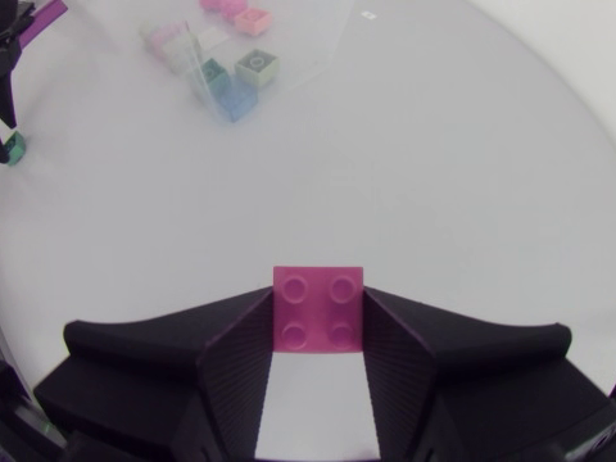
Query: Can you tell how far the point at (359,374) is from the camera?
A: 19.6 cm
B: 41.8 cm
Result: A
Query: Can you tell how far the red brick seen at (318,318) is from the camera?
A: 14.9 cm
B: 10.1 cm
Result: B
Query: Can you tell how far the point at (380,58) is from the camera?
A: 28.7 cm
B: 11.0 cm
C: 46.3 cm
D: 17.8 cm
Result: A
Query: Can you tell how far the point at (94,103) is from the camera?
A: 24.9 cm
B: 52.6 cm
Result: A
